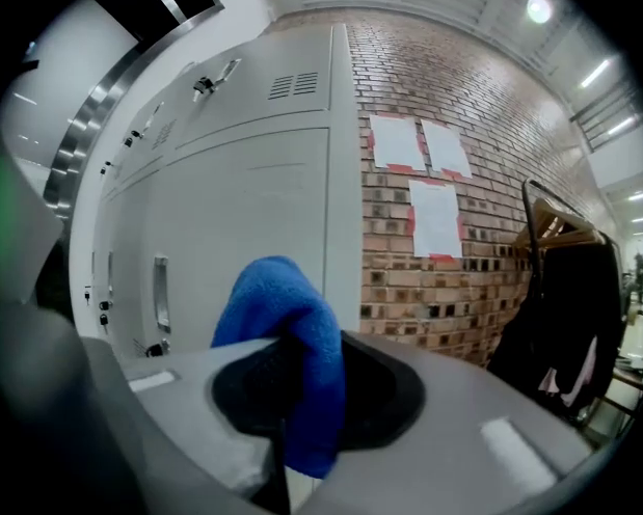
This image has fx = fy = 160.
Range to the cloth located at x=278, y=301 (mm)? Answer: Around 80 mm
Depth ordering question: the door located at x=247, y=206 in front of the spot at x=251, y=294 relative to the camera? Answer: No
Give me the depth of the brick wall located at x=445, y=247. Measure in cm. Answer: Around 49.7 cm
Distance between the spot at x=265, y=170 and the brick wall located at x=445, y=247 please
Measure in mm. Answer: Around 631 mm
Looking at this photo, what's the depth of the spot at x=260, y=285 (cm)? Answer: Around 8.4 cm
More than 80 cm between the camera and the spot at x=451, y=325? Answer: No
